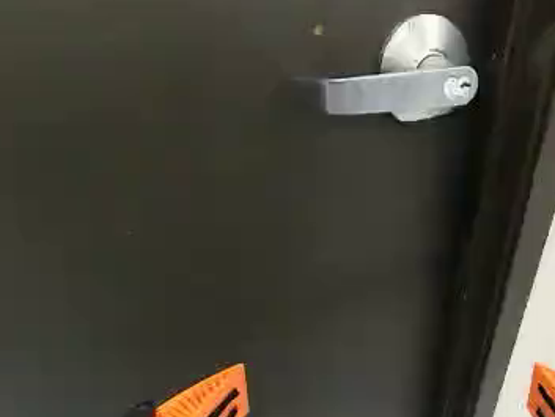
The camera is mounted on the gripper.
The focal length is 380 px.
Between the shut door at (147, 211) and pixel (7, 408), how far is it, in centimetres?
24.9 centimetres
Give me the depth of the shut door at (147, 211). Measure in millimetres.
357 millimetres
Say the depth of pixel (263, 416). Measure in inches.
17.7 inches
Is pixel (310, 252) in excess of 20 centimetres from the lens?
yes
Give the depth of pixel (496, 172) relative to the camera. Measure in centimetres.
34.2 centimetres
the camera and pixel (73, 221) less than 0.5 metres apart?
yes
